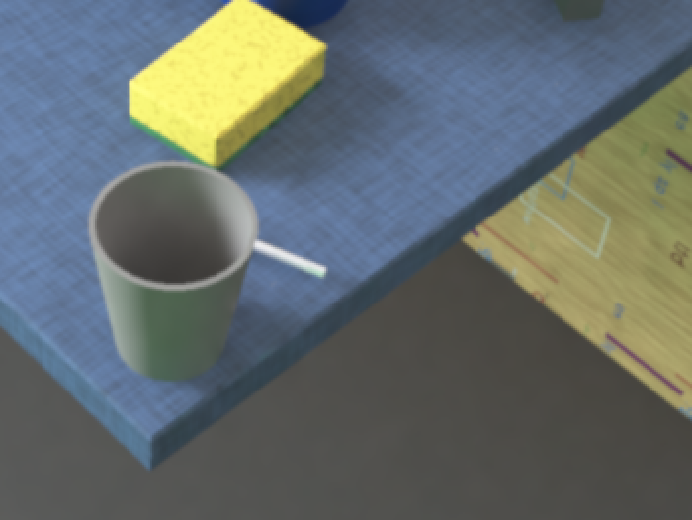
From the viewpoint of this photo, the cup at (173, 246) is 91 centimetres away.
The 3D distance between point (370, 465) and point (161, 224) comes to 105 centimetres.
The Euclidean distance from the cup at (173, 246) to the sponge at (226, 84) measures 13 centimetres.
Measured point to point, point (615, 147) and point (127, 30) are 88 centimetres apart.
Checking the sponge at (226, 84) against point (615, 147), the farther from the camera turns out to be point (615, 147).
